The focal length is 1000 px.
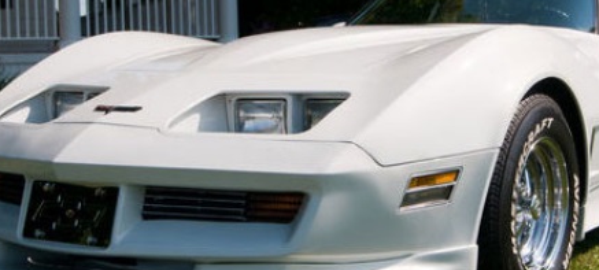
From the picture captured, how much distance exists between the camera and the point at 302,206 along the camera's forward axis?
9.18ft

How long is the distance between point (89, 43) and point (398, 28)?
1305 millimetres

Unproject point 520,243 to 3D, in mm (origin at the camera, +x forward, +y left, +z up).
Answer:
(3378, -750, -368)

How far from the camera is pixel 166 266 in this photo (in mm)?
2935

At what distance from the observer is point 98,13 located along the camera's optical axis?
13.2 metres

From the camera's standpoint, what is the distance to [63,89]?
12.2ft

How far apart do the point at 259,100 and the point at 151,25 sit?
41.5 ft

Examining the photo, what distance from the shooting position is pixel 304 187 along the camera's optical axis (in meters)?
2.74

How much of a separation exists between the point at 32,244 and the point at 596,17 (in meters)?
2.66

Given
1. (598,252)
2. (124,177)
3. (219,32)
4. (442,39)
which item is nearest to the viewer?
(124,177)

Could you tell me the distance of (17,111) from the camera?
12.0 feet

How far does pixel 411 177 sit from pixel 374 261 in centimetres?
27

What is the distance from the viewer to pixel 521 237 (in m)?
3.40

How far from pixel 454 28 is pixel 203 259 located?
1600 mm

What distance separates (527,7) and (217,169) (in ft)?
7.02

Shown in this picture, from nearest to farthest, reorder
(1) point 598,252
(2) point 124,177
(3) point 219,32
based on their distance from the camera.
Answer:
(2) point 124,177 < (1) point 598,252 < (3) point 219,32

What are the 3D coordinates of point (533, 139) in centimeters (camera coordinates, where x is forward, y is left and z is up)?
(328, -77, -1)

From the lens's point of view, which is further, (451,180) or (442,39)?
(442,39)

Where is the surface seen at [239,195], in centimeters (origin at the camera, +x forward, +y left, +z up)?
(286, 17, -17)

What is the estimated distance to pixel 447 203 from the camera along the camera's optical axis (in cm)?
294

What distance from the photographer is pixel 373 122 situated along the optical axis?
9.33 feet

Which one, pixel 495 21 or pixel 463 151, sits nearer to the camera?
pixel 463 151
